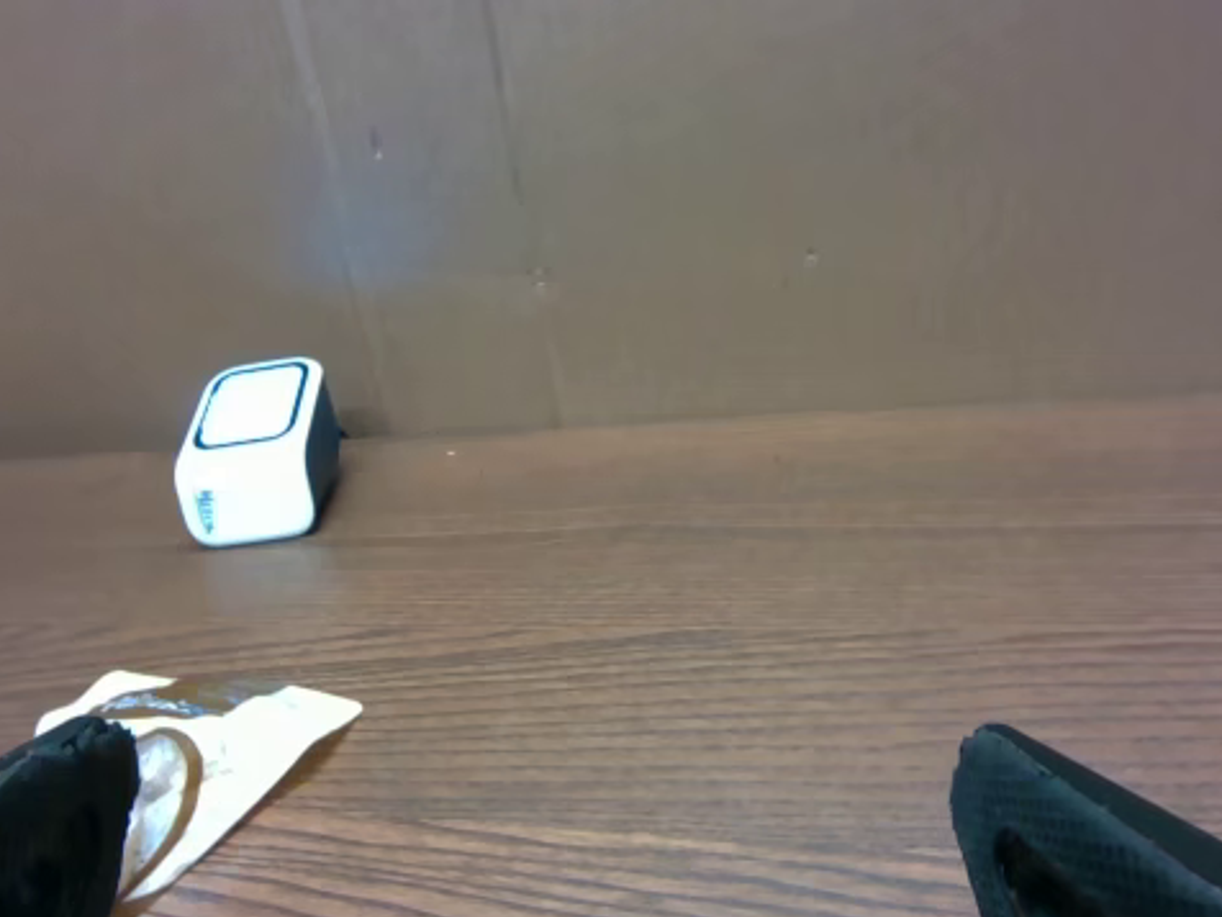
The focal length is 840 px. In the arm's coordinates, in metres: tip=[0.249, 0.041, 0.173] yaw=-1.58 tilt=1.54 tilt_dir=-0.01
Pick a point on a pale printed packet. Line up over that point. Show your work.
Pale printed packet: at (222, 730)
Going straight down, the gripper lands: below the image
Error right in the image: about -0.191 m
Error up in the image: about 0.224 m
Image right, in the arm's axes = (cos(yaw), sin(yaw)) = (cos(-1.58), sin(-1.58)) = (-0.009, -1.000)
Image up, in the arm's axes = (-sin(yaw), cos(yaw)) = (1.000, -0.009)
Move = error right * image right + error up * image up = -0.191 * (-0.009, -1.000) + 0.224 * (1.000, -0.009) = (0.226, 0.189) m
Goal = tip + move = (0.249, 0.041) + (0.226, 0.189) = (0.475, 0.230) m
Distance to move = sqrt(0.226^2 + 0.189^2) = 0.295 m
Lined up before the move (within 0.02 m)? 0.295 >= 0.02, so no
